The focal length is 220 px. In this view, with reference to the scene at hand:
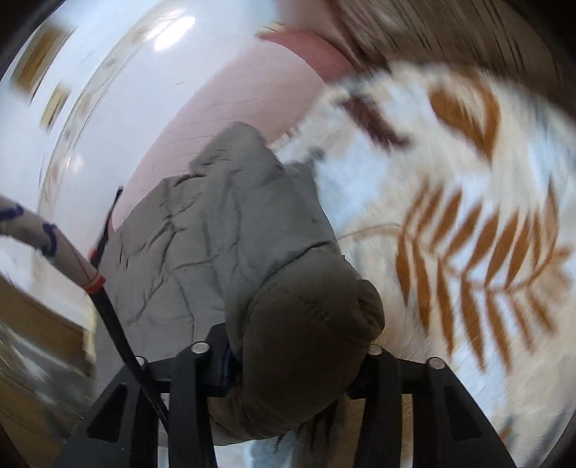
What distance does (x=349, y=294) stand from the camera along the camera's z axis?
71 mm

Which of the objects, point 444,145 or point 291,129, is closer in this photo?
point 444,145

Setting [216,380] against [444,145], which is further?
[444,145]

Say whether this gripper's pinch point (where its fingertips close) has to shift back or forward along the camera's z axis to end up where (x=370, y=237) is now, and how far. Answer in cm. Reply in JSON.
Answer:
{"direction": "forward", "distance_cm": 3.4}

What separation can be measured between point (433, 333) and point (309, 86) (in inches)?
18.10

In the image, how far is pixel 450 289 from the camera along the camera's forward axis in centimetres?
10.8

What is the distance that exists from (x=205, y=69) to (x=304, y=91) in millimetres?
397

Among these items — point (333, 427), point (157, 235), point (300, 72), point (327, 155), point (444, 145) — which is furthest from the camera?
point (300, 72)

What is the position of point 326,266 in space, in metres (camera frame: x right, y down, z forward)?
(0.015, 0.006, 0.077)

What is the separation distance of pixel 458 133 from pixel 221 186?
22.4cm

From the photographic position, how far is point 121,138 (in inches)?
20.67

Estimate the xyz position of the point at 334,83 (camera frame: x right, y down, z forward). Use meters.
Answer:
(0.102, -0.341, 0.355)

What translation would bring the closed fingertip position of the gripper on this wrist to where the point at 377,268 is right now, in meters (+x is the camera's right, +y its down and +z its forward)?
(0.065, -0.023, 0.019)

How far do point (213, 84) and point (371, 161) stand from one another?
41.6 centimetres

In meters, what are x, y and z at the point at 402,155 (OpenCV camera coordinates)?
(0.112, -0.088, 0.175)

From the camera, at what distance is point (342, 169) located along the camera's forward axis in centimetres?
22.4

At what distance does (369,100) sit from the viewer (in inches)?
9.85

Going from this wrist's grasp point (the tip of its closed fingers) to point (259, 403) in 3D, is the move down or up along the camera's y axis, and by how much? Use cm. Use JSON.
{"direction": "down", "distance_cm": 2.1}

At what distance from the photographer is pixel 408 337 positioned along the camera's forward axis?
0.367ft

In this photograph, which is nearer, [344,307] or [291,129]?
[344,307]

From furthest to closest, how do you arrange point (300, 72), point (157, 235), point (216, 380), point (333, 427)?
point (300, 72), point (157, 235), point (333, 427), point (216, 380)

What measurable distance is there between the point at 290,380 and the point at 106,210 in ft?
3.06

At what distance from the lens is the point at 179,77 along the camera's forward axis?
479mm

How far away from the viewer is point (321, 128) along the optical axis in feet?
1.00

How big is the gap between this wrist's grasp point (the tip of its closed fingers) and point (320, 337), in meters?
0.06

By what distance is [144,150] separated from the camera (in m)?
0.59

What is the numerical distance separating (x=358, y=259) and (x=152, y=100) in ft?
2.48
